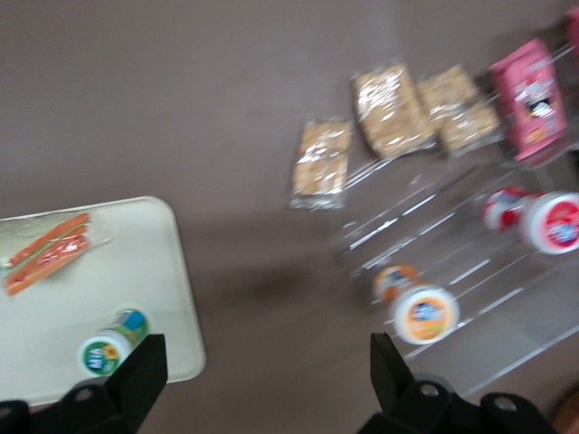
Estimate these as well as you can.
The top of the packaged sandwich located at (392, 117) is 48 mm above the table.
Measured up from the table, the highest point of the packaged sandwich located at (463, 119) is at 57 mm.
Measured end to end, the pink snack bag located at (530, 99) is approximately 116 mm.
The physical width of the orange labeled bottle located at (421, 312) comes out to 52 mm.
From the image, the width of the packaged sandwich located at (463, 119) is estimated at 70 mm.
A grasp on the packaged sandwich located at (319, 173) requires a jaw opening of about 60 mm.
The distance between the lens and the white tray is 479 mm.
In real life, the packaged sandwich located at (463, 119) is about 101 mm long.
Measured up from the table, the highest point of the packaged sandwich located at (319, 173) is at 49 mm.
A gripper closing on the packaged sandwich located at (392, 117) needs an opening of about 74 mm.
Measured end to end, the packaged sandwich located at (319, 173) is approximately 107 mm.
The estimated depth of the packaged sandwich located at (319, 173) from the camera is 421 mm.
